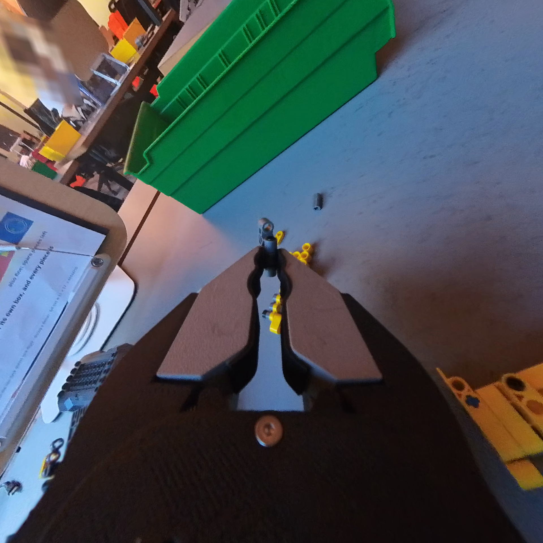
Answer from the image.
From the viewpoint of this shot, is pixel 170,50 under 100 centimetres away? yes
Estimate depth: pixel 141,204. 48.1 centimetres
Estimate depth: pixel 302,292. 9.5 centimetres
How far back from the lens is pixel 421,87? 20.8 centimetres
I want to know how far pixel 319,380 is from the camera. 6.6 centimetres
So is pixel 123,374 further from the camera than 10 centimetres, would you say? no
